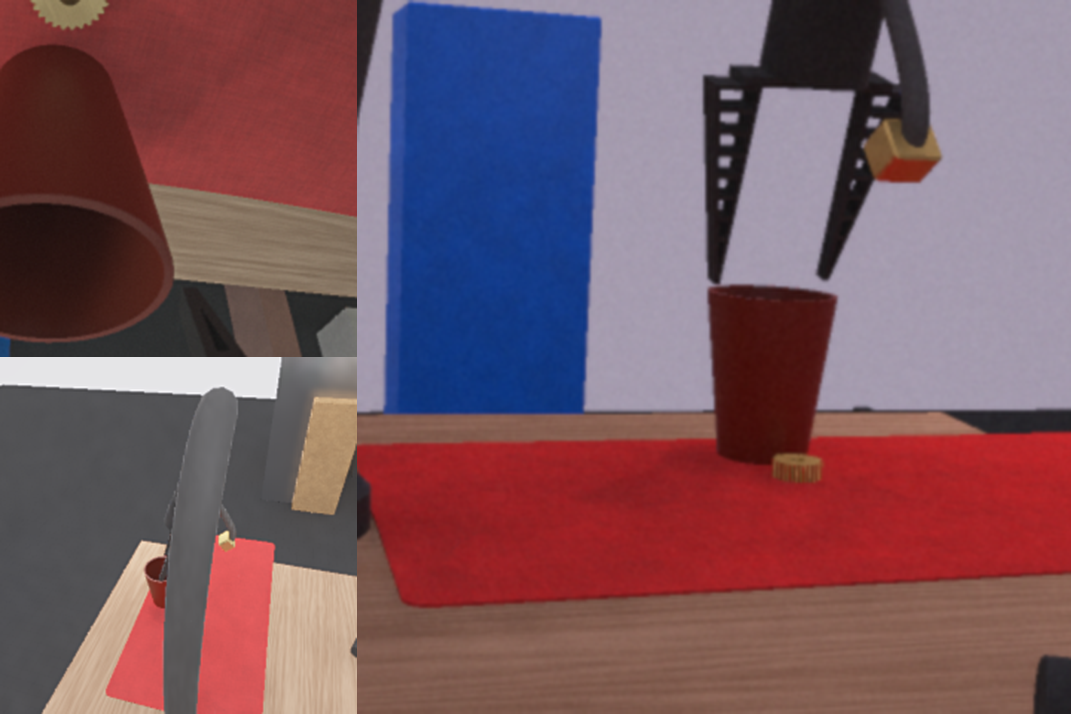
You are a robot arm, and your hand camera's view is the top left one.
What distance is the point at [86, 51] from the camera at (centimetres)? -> 19.2 centimetres
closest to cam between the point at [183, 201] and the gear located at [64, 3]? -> The gear located at [64, 3]
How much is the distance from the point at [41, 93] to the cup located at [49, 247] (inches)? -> 2.6 inches
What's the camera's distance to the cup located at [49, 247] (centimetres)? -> 18.4 centimetres
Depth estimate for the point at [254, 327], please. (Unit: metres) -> 1.627 metres
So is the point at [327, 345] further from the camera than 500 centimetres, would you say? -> No
